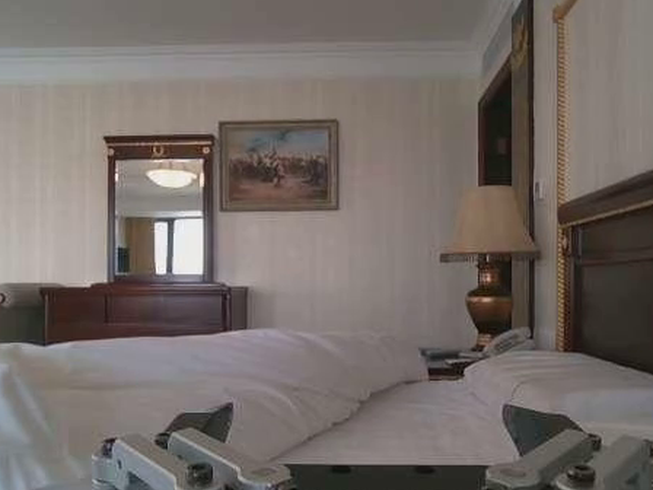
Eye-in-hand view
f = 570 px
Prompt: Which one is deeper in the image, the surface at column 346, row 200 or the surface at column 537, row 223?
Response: surface at column 346, row 200

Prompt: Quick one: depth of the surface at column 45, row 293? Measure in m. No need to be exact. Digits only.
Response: 3.3

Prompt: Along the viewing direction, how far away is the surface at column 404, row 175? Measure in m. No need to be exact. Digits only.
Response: 3.7

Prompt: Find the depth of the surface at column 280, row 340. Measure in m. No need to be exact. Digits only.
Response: 1.2

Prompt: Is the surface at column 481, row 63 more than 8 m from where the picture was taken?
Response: no

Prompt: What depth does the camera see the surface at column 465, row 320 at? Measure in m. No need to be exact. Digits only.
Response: 3.6

